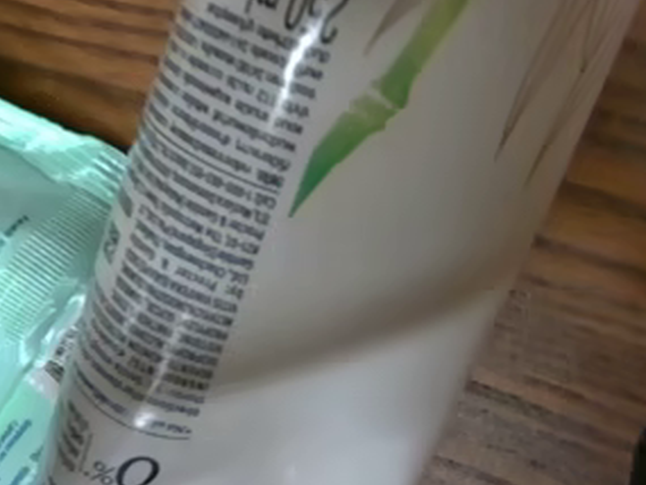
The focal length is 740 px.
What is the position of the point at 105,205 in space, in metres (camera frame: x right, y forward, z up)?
(-0.038, 0.125, 0.007)

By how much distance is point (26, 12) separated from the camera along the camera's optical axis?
0.127 m

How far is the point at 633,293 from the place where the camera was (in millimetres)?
121

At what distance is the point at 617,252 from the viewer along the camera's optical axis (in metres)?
0.119

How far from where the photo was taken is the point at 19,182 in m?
0.123

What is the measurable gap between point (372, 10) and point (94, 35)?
0.075m

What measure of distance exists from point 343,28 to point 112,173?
0.223ft

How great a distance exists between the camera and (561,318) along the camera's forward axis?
0.125 m

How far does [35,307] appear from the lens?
120mm

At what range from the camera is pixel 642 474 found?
98 millimetres

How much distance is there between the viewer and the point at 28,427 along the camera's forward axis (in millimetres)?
127

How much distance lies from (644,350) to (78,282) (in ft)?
0.304

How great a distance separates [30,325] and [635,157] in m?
0.100

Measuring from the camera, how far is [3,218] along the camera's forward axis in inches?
4.74

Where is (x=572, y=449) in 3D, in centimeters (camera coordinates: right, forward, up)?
(4.2, 13.2, -3.5)

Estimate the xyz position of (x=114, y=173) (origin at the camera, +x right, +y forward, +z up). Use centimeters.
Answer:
(-3.6, 12.4, 1.2)
